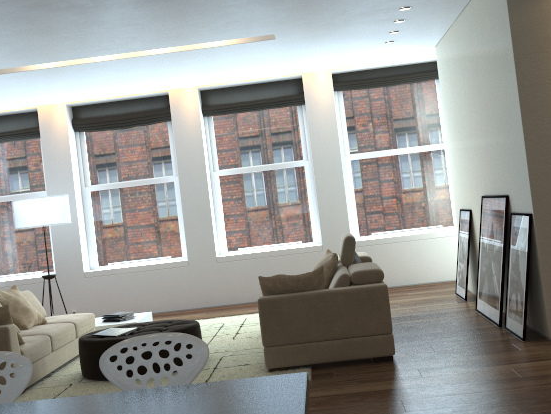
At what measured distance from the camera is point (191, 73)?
1076cm

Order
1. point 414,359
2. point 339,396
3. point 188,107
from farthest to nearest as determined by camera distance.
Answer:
point 188,107
point 414,359
point 339,396

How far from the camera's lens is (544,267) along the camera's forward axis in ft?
22.8

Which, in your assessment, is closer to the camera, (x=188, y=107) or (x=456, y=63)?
(x=456, y=63)

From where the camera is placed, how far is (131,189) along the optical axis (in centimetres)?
1247

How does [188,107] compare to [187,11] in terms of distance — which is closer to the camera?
[187,11]

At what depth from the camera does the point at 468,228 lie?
9.81m

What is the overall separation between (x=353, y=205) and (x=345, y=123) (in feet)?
3.77

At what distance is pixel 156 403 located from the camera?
270 cm

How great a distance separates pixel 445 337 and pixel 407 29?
3.58 metres

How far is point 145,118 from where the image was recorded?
1234 cm

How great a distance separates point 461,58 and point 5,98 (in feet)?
18.4

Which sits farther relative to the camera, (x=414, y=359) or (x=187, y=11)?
(x=187, y=11)

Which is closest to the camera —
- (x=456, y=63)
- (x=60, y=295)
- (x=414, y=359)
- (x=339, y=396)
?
(x=339, y=396)

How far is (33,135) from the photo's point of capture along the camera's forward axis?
12.4m

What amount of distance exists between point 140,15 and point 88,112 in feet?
17.3

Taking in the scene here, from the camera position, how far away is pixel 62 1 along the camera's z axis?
6.63m

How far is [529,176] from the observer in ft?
22.7

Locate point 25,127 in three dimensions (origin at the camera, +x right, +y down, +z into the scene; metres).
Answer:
(-3.54, -1.13, 12.48)

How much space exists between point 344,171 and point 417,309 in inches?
128

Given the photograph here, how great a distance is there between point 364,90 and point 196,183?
2.67 m

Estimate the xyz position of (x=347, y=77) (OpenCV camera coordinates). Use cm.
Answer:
(100, -180, 1226)

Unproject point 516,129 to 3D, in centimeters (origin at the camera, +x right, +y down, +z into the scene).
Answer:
(194, -63, 715)
